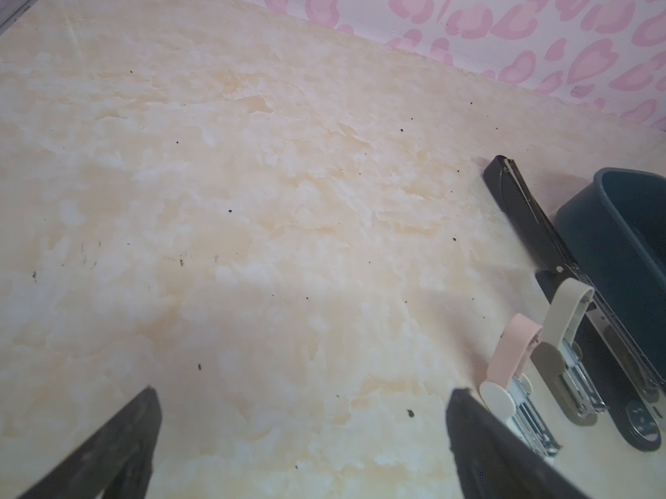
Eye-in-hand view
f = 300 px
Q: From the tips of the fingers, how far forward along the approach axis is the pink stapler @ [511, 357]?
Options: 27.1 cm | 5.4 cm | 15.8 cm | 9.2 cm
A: 9.2 cm
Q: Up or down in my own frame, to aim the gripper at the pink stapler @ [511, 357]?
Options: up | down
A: down
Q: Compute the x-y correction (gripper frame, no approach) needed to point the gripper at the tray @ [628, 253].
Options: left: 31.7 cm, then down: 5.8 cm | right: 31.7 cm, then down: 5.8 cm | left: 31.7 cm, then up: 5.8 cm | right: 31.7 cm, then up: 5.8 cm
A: right: 31.7 cm, then down: 5.8 cm
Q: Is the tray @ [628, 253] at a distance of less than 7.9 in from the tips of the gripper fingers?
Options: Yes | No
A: No
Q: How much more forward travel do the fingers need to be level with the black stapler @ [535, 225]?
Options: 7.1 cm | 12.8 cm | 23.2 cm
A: 23.2 cm
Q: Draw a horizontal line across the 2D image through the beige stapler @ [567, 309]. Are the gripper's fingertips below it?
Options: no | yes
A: yes
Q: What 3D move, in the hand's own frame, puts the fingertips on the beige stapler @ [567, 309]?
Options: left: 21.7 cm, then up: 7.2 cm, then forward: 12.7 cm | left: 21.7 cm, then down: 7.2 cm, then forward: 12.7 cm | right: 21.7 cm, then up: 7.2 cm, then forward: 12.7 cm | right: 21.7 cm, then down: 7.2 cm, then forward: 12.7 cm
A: right: 21.7 cm, then down: 7.2 cm, then forward: 12.7 cm
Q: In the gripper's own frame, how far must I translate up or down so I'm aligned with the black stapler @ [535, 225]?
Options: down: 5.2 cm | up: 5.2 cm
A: down: 5.2 cm
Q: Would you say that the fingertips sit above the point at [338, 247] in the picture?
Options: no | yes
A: no
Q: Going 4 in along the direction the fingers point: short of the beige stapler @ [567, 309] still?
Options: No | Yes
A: Yes
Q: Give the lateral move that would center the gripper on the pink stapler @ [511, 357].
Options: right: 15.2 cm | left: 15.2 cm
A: right: 15.2 cm
